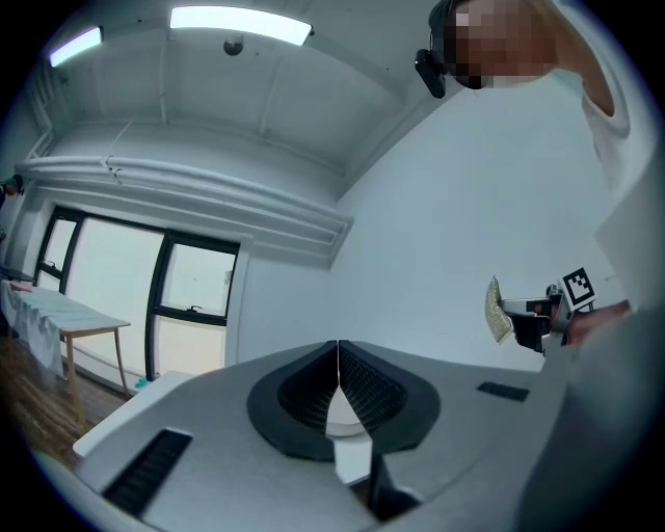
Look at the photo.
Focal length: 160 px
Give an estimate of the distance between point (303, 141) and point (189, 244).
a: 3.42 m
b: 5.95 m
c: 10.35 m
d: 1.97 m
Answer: d
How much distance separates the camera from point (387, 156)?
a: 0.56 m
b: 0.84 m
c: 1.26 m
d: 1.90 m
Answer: c
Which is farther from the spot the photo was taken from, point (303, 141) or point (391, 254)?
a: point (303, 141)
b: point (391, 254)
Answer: a
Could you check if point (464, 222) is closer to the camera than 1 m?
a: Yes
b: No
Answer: a
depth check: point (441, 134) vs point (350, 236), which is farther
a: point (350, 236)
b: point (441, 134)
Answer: a
